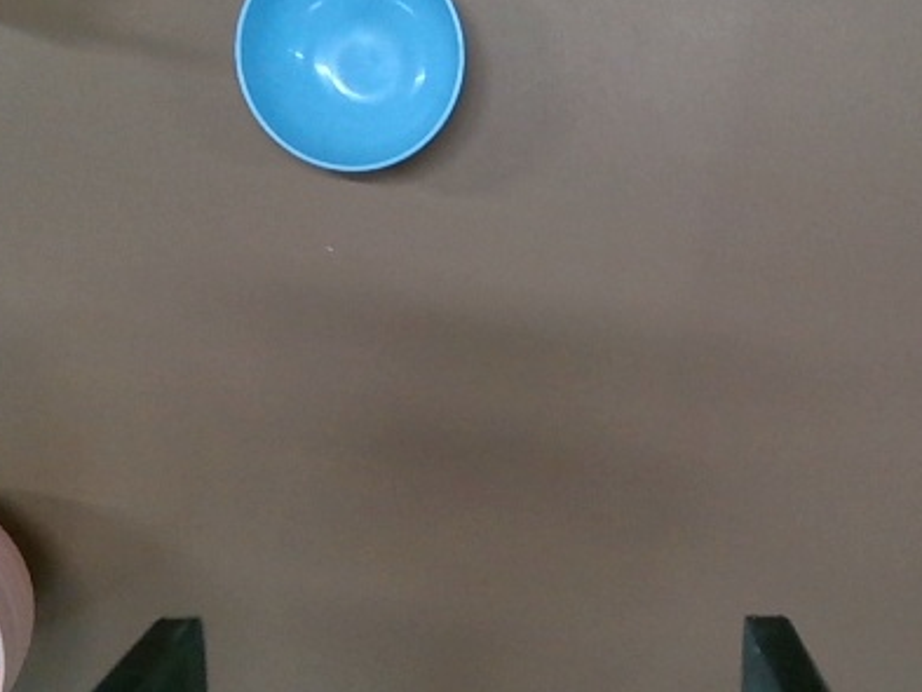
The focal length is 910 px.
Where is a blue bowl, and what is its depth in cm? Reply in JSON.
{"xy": [348, 29], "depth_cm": 55.7}
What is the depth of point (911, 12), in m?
0.559
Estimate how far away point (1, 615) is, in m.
0.564
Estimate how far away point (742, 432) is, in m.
0.609
